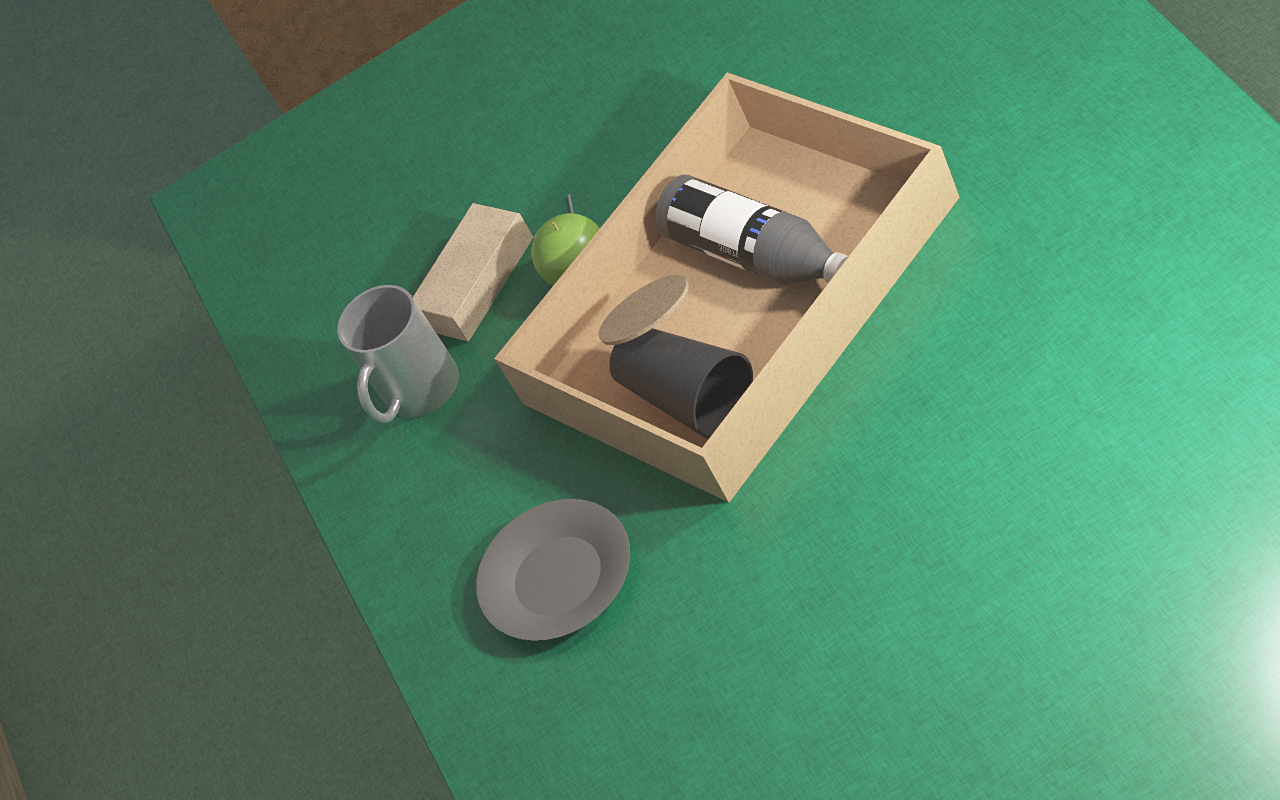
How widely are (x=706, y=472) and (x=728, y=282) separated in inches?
9.90

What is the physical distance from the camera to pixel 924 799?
1.971m

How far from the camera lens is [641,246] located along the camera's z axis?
2403mm

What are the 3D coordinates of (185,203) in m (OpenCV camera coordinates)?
(-0.499, -0.216, 2.694)

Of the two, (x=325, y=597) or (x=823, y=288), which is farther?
(x=325, y=597)

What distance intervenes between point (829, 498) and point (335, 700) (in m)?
1.373

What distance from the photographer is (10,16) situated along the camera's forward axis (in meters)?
4.547

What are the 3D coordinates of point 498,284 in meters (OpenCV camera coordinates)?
(-0.141, -0.115, 2.451)

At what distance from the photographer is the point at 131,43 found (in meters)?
4.378

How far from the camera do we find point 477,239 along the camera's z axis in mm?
2452

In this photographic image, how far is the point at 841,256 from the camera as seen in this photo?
2267 millimetres

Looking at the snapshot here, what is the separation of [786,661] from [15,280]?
237.2cm

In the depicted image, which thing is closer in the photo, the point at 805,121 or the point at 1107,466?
the point at 1107,466

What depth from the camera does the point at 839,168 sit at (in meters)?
2.395

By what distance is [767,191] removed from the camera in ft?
7.905

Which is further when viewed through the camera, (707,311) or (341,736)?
(341,736)

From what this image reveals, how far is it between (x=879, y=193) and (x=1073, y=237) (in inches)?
8.06

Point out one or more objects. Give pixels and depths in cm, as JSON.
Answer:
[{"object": "plate", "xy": [553, 569], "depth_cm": 222.6}, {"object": "bottle", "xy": [744, 232], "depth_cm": 230.4}]
